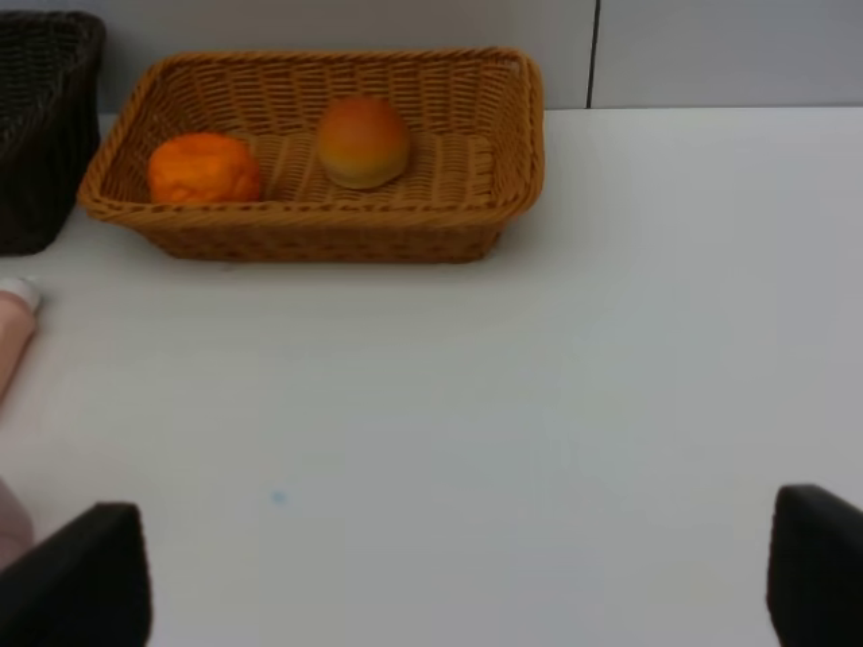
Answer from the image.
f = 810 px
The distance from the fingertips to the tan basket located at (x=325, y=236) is 409 mm.
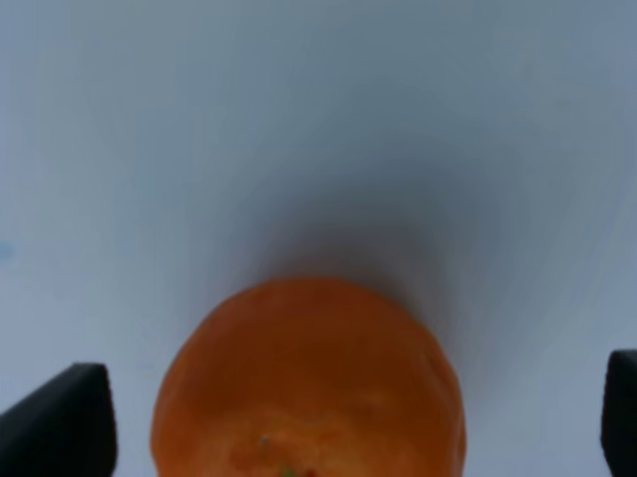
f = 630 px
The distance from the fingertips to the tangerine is 15 mm.
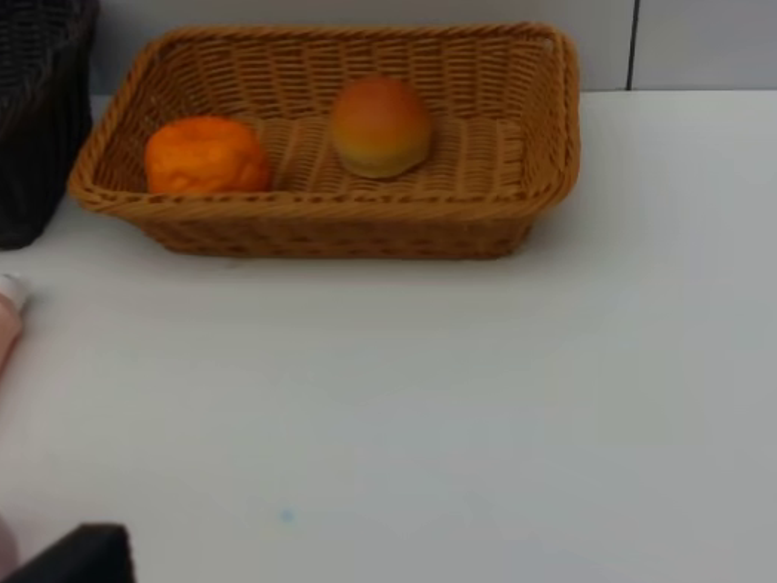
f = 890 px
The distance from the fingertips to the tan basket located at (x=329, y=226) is 408 mm.
